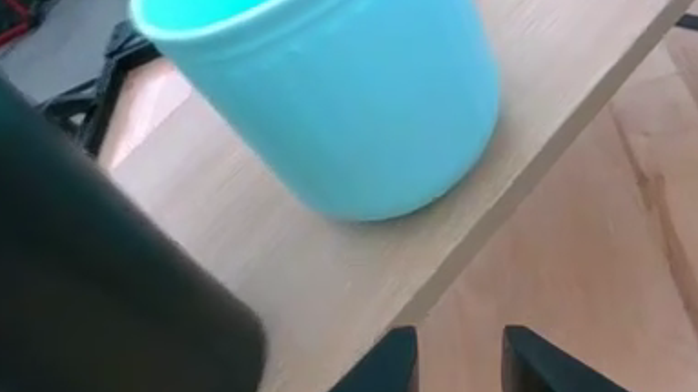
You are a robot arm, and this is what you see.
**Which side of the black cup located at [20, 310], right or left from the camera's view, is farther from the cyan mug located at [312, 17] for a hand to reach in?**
left

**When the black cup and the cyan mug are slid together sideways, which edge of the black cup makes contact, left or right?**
right

